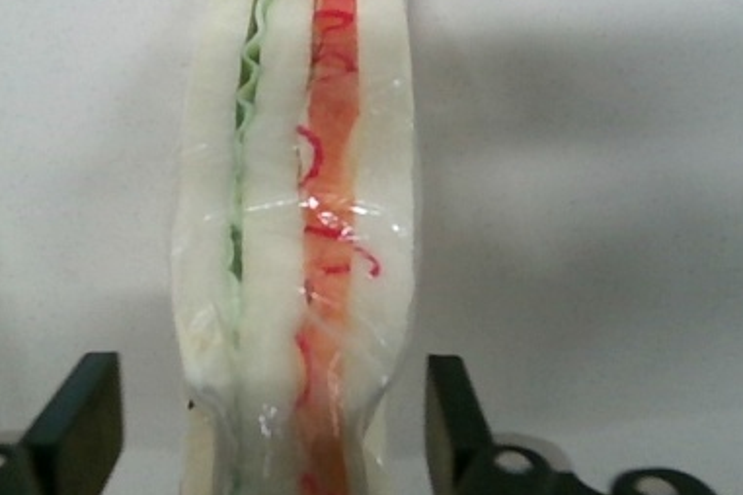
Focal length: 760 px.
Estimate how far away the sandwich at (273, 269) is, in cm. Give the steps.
Actual size ≈ 4.7 cm
Edge pixels: (170, 269), (414, 269)
Size in pixels = 414 − 170 = 244 px
Depth = focal length × actual size / size in pixels = 760 × 4.7 / 244 = 14.6 cm
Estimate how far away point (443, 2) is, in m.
0.196
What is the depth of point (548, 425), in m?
0.224
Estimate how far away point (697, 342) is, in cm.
21.5
